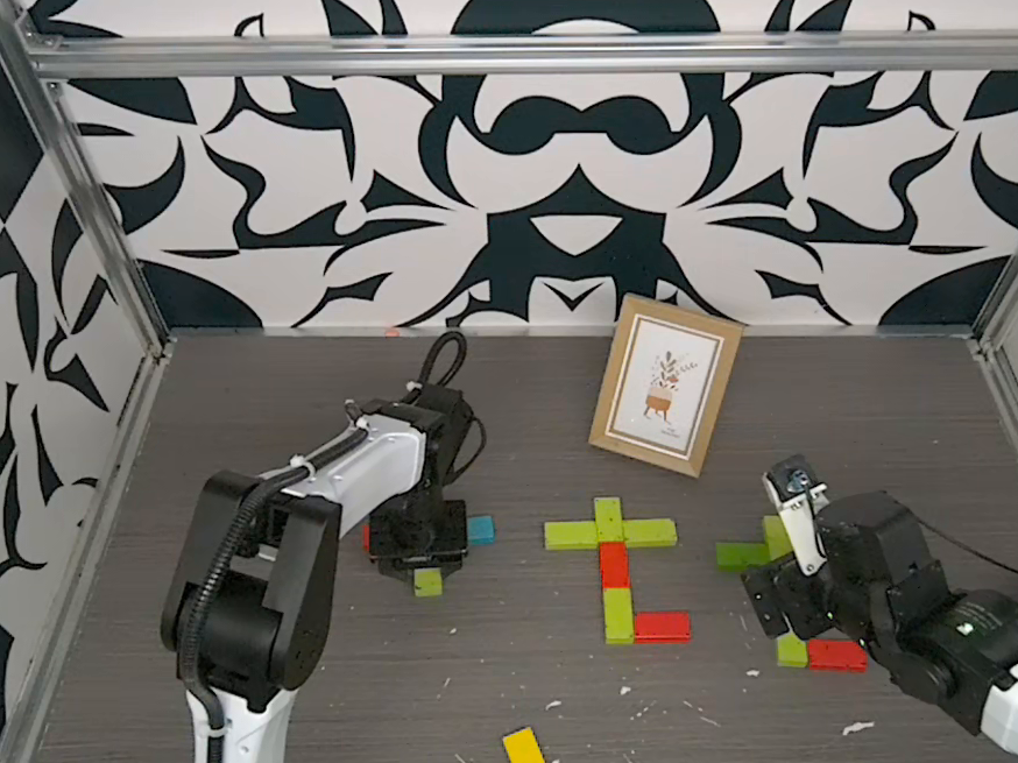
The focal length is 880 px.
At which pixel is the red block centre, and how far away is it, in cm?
(614, 560), 99.7 cm
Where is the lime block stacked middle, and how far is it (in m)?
(610, 522), 1.025 m
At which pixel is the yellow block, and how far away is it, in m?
(527, 757), 0.857 m
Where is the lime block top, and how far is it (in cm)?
(558, 536), 101.1 cm
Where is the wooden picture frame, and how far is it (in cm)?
(666, 376), 105.5 cm
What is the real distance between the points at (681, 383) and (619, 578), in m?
0.244
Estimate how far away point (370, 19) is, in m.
0.926
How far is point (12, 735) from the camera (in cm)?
93.3
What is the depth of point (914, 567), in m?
0.605
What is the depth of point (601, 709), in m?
0.905
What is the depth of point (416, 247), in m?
1.164
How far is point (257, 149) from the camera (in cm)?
104.6
